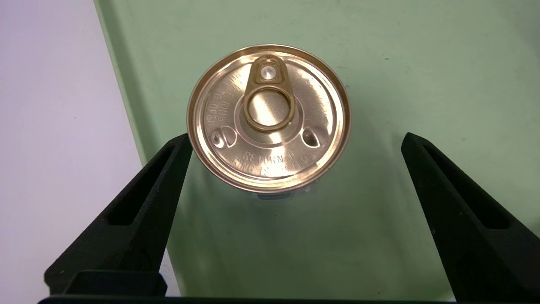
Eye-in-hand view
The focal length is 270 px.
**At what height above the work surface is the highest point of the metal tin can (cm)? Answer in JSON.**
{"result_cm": 3.7}

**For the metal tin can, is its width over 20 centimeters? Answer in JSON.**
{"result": false}

